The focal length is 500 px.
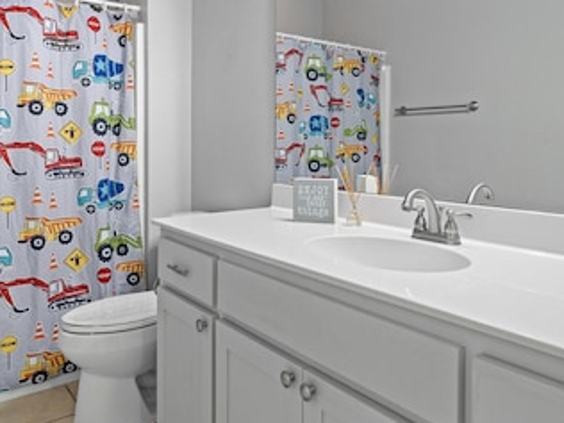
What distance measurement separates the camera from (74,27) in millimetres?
2233

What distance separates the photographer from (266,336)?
1.18 meters

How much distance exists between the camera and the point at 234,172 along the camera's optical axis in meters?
2.23

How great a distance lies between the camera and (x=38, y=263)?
2258 mm

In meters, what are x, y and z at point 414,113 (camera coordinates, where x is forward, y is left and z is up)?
(1.45, -0.40, 0.30)

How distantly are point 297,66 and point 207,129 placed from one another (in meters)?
0.70

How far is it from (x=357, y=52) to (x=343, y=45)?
7cm

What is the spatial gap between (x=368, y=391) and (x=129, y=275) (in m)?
1.81

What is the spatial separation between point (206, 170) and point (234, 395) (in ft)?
4.41

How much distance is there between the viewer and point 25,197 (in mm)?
2204

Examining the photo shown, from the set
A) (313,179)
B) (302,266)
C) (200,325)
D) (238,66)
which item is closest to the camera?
(302,266)

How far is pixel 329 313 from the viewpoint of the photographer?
100cm

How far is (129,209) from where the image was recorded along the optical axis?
96.1 inches

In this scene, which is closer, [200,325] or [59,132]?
[200,325]

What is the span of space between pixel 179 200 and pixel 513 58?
5.82 feet

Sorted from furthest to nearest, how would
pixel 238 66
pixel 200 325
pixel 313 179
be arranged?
pixel 238 66 > pixel 313 179 > pixel 200 325

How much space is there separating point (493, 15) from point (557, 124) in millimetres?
339

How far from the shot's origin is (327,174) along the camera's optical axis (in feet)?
5.86

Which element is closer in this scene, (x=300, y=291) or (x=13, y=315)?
(x=300, y=291)

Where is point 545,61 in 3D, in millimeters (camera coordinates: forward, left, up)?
(1133, -626, 358)

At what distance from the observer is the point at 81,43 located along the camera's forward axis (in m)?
2.26

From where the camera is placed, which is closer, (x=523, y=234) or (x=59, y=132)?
(x=523, y=234)

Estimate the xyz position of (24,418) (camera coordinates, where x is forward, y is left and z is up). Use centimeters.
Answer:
(213, 105, -83)
